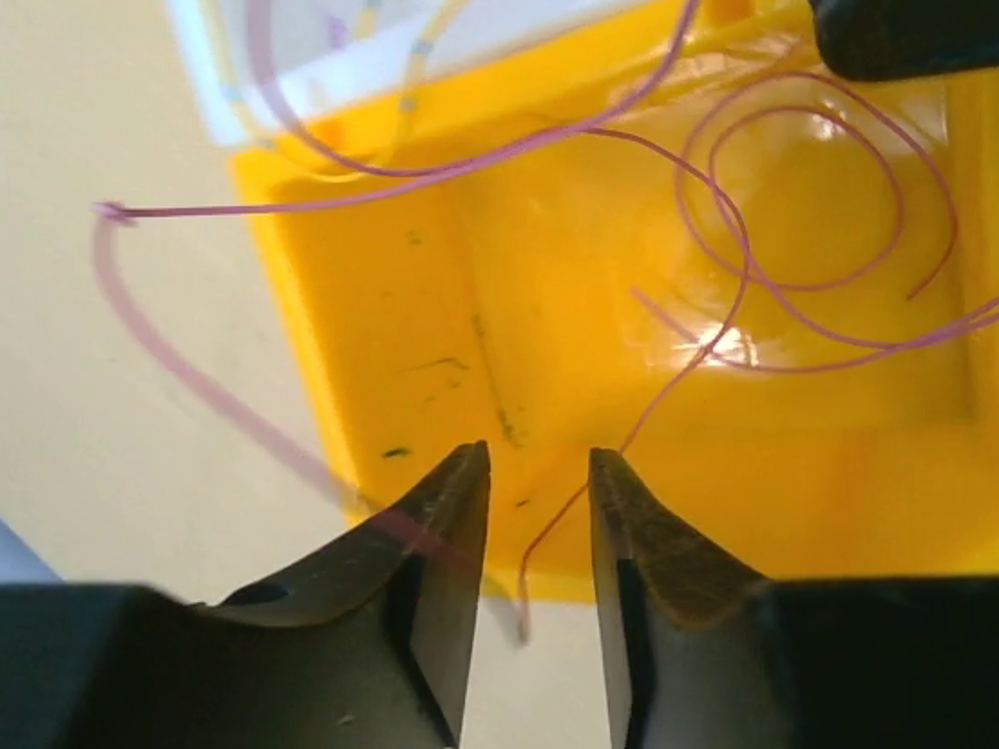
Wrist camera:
### Identify the one nearer the gripper fingertips: the small knot located at x=114, y=212 or the yellow plastic bin located at x=464, y=308. Return JSON.
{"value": "yellow plastic bin"}

